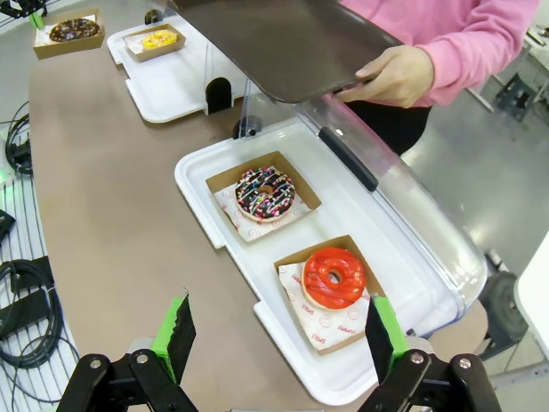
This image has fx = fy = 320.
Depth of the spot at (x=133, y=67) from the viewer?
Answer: Looks like 702mm.
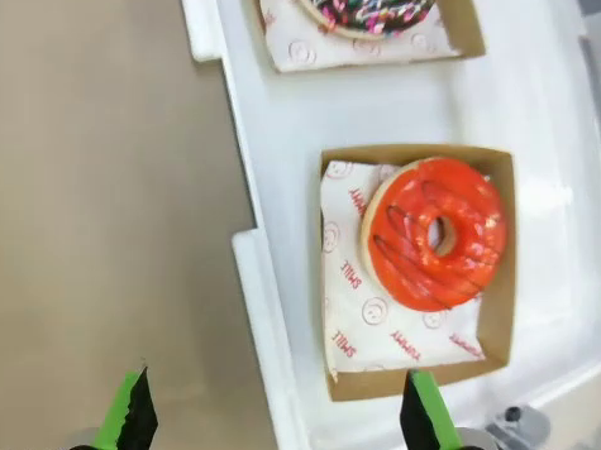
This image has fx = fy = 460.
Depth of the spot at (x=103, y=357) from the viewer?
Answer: Looks like 252mm.
